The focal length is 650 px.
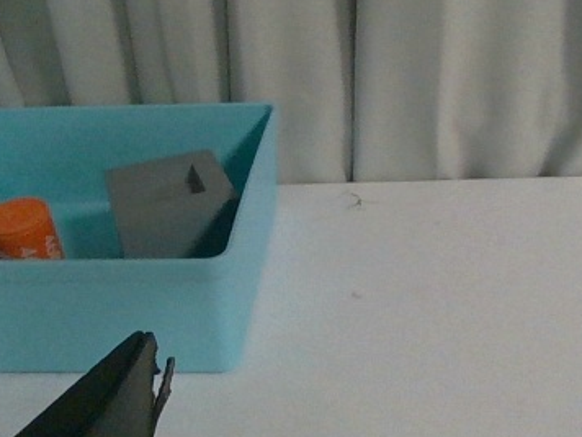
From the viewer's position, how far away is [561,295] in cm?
50.1

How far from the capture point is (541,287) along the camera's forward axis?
511 mm

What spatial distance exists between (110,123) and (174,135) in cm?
5.9

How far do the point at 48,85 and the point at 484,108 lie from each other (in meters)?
0.420

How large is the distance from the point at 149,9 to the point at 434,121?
0.278 meters

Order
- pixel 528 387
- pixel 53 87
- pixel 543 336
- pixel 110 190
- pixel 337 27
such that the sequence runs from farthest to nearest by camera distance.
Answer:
pixel 53 87, pixel 337 27, pixel 110 190, pixel 543 336, pixel 528 387

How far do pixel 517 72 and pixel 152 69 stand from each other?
1.105 ft

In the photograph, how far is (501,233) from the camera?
574mm

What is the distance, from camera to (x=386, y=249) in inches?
22.35

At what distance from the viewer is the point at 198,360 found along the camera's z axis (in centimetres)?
45.2

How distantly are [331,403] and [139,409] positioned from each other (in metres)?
0.354

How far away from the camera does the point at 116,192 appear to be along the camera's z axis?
514 millimetres

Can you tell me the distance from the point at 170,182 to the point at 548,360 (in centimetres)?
31.3

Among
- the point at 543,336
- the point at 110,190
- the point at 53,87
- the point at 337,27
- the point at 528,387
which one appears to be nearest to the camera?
the point at 528,387

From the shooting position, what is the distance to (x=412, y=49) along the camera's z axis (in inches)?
22.20

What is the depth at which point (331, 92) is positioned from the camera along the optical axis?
61.0 cm

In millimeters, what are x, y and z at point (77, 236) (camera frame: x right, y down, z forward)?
(-195, 16, 617)

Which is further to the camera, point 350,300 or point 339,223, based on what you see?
point 339,223

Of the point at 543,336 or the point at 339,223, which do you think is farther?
the point at 339,223

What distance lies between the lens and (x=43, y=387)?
0.466m

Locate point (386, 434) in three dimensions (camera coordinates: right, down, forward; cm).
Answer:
(6.0, 13.4, 40.7)

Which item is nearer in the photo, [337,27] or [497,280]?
[497,280]

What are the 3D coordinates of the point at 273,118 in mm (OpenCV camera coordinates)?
(-14, -87, 566)
